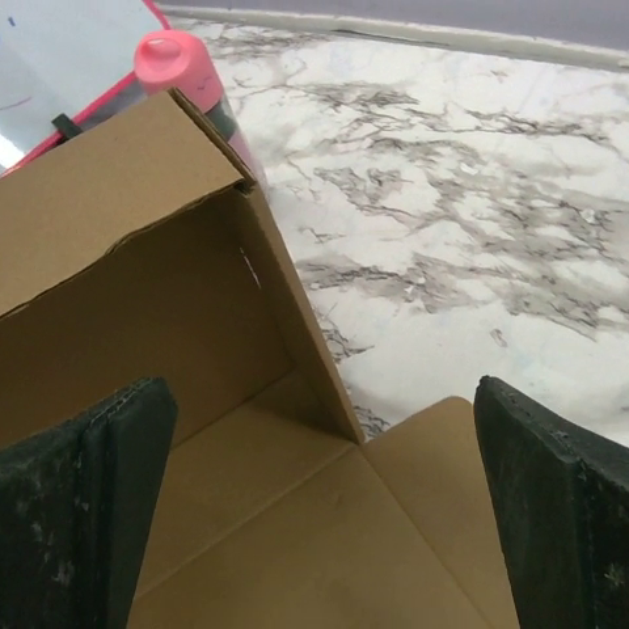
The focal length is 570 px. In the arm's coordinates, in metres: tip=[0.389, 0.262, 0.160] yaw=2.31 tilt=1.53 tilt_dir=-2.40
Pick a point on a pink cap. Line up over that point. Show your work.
Pink cap: at (176, 63)
Where the gripper would land: (394, 546)
Gap right in the picture: about -0.089 m
Gap up in the picture: about 0.220 m
Picture right, in the arm's axes = (cos(yaw), sin(yaw)) = (cos(2.31), sin(2.31)) = (-0.674, 0.739)
Picture up, in the arm's axes = (-sin(yaw), cos(yaw)) = (-0.739, -0.674)
Move = gap right * picture right + gap up * picture up = -0.089 * (-0.674, 0.739) + 0.220 * (-0.739, -0.674) = (-0.103, -0.214) m
New position = tip + move = (0.389, 0.262) + (-0.103, -0.214) = (0.286, 0.048) m
Distance to move = sqrt((-0.103)^2 + (-0.214)^2) = 0.237 m
Lined up before the move (within 0.02 m)? 0.237 >= 0.02, so no
